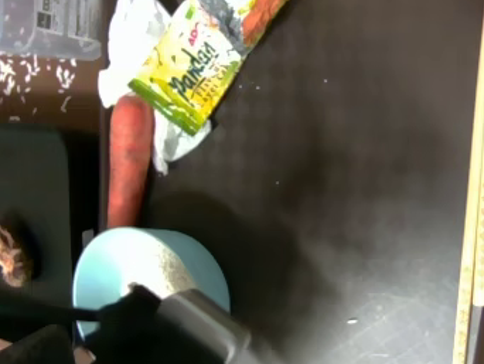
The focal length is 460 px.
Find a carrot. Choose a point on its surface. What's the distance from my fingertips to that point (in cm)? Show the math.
Where the fingertips would meet: pixel (311, 363), depth ≈ 9.5 cm
Carrot: pixel (133, 112), depth ≈ 32.1 cm
Ahead = object depth - fingertip depth = 32.1 - 9.5 = 22.6 cm
Right of the fingertips ≈ -12.5 cm
Down from the fingertips ≈ -9.2 cm
Straight-line distance = sqrt(ahead^2 + right^2 + down^2) = sqrt(22.6^2 + (-12.5)^2 + (-9.2)^2) = 27.4 cm
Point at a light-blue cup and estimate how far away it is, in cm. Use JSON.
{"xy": [95, 283], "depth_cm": 31.4}
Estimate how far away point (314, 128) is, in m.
0.292
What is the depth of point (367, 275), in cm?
29.0
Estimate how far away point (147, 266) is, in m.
0.299
